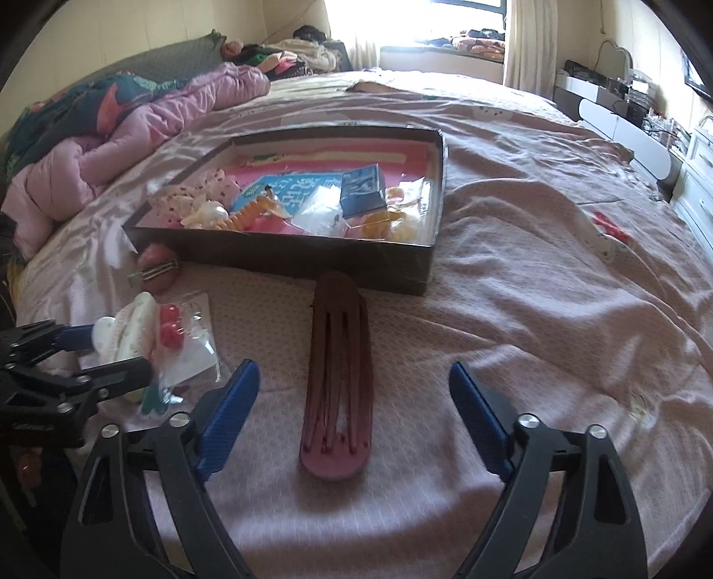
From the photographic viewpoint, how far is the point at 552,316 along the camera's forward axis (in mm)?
128

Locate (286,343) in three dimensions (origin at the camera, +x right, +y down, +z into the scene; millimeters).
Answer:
(-38, 28, 147)

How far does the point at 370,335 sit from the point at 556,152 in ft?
1.465

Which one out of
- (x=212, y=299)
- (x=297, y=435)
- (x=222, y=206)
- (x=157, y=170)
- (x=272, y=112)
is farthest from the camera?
(x=272, y=112)

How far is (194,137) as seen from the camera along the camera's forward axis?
20.69 inches

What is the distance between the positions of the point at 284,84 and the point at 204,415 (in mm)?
1580

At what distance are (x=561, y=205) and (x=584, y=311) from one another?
13.0 cm

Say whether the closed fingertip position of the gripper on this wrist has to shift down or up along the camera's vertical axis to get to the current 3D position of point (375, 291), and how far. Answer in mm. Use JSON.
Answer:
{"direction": "up", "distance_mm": 37}

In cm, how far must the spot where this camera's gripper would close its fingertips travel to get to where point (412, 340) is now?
3.5

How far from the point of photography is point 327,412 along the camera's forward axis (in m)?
0.117

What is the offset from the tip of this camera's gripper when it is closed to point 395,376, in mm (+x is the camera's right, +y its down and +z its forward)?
(19, 5, 1)

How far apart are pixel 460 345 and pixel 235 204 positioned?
0.804 feet

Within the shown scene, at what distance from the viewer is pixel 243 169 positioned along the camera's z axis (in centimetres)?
32.1

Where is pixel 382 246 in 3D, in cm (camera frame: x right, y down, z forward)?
(1.5, -2.4, 14.1)

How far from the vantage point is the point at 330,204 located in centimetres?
20.9

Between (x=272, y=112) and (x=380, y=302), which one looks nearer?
(x=380, y=302)

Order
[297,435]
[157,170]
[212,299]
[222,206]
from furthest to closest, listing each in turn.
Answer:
[157,170]
[222,206]
[212,299]
[297,435]

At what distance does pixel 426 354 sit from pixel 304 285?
0.284ft

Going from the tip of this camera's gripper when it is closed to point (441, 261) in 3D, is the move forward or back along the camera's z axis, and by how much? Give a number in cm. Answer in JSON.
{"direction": "forward", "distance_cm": 5.3}

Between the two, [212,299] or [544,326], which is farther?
[212,299]

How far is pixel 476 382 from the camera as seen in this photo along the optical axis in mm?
90

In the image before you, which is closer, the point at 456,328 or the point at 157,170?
the point at 456,328

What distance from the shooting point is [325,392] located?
125 millimetres

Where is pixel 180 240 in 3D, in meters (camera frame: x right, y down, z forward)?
(-0.138, -0.041, 0.184)

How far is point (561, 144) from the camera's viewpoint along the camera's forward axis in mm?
338

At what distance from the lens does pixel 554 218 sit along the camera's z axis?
0.636ft

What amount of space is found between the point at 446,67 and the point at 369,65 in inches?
28.94
